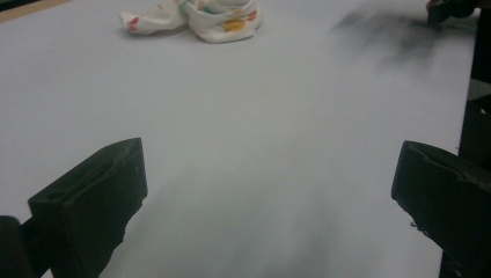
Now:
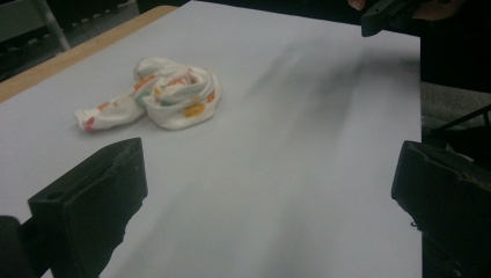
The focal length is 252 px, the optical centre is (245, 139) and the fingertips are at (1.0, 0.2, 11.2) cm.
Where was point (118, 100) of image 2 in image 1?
[163, 3]
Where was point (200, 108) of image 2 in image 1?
[241, 24]
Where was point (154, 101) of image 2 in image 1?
[198, 8]
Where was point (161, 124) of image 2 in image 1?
[200, 34]
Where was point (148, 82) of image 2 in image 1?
out of view
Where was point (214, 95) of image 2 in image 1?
[256, 16]
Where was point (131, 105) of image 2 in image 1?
[174, 12]
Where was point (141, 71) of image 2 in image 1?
out of view
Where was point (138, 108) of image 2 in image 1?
[180, 16]
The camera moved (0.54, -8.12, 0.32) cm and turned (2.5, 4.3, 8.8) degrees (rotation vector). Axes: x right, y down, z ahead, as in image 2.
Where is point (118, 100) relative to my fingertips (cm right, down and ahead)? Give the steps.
Match in image 1: (163, 3)
Lens distortion: small
With the camera's turn undone = (163, 3) rotated by (-2.5, -4.3, -8.8) degrees = (124, 29)
Disparity in y = 29 - 100 = -71 px
Pixels from centre = 29 - 139 = -110 px
Depth = (focal length * move down - pixels from centre * move ahead) / disparity = (252 * (-8.12) - (-110) * 0.32) / (-71) = (-2046.24 - (-35.2)) / (-71) = -2011.04 / (-71) = 28.3 cm
Right of the camera = (x - centre x) * depth / focal length = (118 - 245) * 28.3 / 252 = -14.3 cm
Down from the camera = (y - centre y) * depth / focal length = (100 - 139) * 28.3 / 252 = -4.4 cm
From the fingertips = (right, down, depth) - fingertips = (-14.3, -4.4, 28.3) - (1.0, 0.2, 11.2) = (-15.3, -4.6, 17.1) cm
Would the fingertips close on that exact spot? no
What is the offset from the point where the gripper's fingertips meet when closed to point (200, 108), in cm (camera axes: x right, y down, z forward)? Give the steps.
Match in image 1: (241, 24)
Lens distortion: small
With the camera's turn undone = (241, 24) rotated by (-2.5, -4.3, -8.8) degrees = (206, 40)
Disparity in y = 40 - 108 = -68 px
Pixels from centre = 40 - 139 = -99 px
Depth = (focal length * move down - pixels from centre * move ahead) / disparity = (252 * (-8.12) - (-99) * 0.32) / (-68) = (-2046.24 - (-31.68)) / (-68) = -2014.56 / (-68) = 29.6 cm
Right of the camera = (x - centre x) * depth / focal length = (200 - 245) * 29.6 / 252 = -5.3 cm
Down from the camera = (y - centre y) * depth / focal length = (108 - 139) * 29.6 / 252 = -3.6 cm
From the fingertips = (right, down, depth) - fingertips = (-5.3, -3.6, 29.6) - (1.0, 0.2, 11.2) = (-6.3, -3.8, 18.4) cm
Would the fingertips close on that exact spot? no
